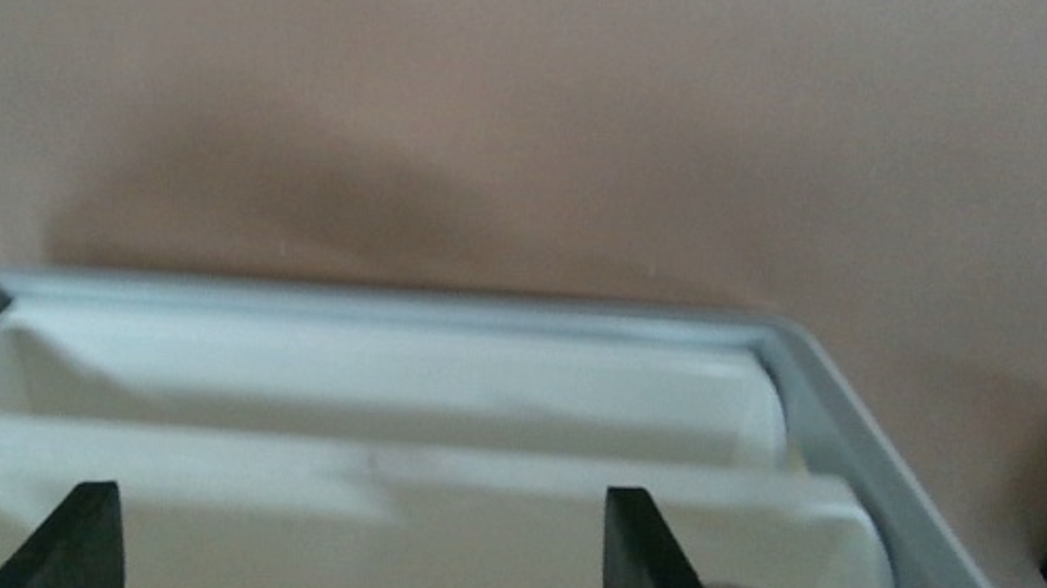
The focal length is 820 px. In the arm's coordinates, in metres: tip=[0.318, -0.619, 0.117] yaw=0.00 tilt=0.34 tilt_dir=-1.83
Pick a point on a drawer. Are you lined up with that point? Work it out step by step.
Drawer: at (366, 493)
Spot straight below the gripper: (415, 258)
Error right in the image ≈ -0.005 m
Error up in the image ≈ -0.018 m
Image right, in the arm's axes = (cos(yaw), sin(yaw)) = (cos(0.00), sin(0.00)) = (1.000, 0.000)
Image up, in the arm's axes = (-sin(yaw), cos(yaw)) = (0.000, 1.000)
Move = error right × image right + error up × image up = -0.005 × (1.000, 0.000) + (-0.018) × (0.000, 1.000) = (-0.005, -0.018) m
New position = tip + move = (0.318, -0.619) + (-0.005, -0.018) = (0.313, -0.637) m
Distance to move = √((-0.005)² + (-0.018)²) = 0.019 m
Lined up (within 0.02 m)? 0.019 < 0.02, so yes
